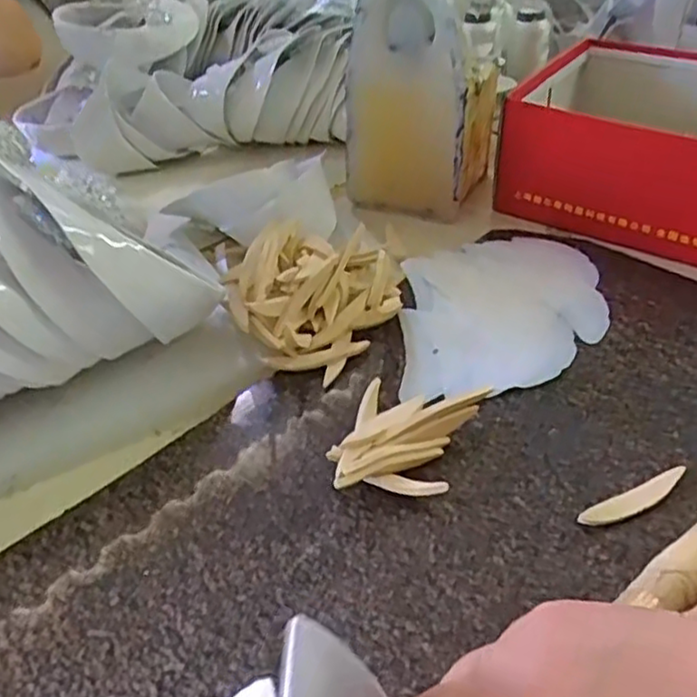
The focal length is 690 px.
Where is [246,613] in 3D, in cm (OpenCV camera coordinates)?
(-4.9, 12.6, 33.6)

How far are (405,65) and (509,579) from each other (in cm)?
42.7

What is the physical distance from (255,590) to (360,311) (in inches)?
8.36

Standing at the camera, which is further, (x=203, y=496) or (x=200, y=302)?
(x=200, y=302)

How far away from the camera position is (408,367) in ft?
1.543

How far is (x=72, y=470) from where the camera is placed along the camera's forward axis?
1.405 ft

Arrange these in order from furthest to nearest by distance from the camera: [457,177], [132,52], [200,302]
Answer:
1. [132,52]
2. [457,177]
3. [200,302]

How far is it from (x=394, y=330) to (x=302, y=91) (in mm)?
382

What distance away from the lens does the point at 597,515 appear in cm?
36.3

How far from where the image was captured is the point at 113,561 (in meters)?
0.360

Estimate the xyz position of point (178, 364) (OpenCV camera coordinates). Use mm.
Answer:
(-113, 11, 467)

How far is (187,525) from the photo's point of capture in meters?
0.376

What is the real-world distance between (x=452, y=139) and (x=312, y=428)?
310 millimetres

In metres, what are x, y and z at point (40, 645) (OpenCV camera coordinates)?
(-0.142, 0.137, 0.328)

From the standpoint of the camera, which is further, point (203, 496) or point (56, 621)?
point (203, 496)

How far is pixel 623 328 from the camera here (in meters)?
0.491

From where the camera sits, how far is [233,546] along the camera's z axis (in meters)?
0.364

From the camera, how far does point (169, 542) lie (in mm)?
369

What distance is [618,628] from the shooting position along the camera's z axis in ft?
0.724

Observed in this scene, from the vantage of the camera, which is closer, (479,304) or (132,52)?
(479,304)

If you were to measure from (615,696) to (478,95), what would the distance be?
0.512m

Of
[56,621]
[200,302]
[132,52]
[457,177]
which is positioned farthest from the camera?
[132,52]

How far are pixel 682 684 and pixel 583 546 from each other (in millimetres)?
155
